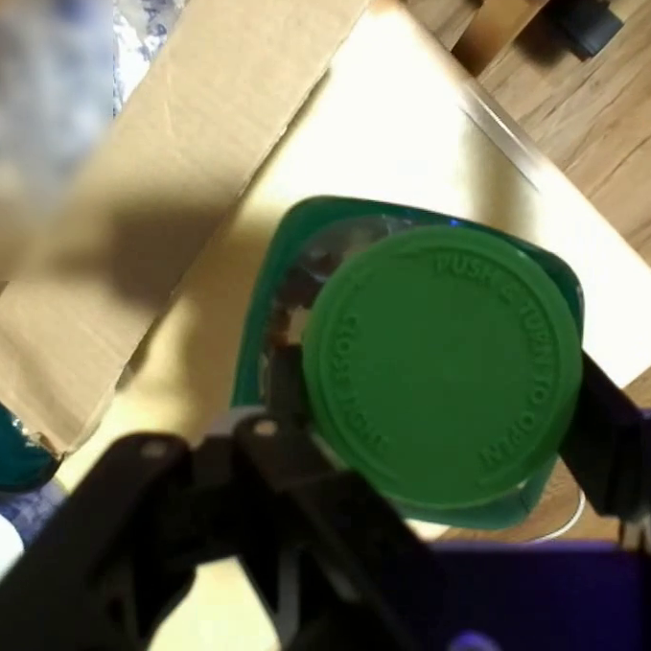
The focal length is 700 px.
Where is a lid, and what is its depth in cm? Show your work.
Location: (440, 337)
Opposite edges: (345, 261), (539, 467)
Size in the image = sqrt((539 - 345)**2 + (467 - 261)**2) = 283 px
Actual size ~ 5.6 cm
Depth = focal length * actual size / size in the image = 700 * 5.6 / 283 = 13.9 cm
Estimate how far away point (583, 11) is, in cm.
116.5
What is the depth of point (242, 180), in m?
0.334
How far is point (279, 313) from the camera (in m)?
0.169
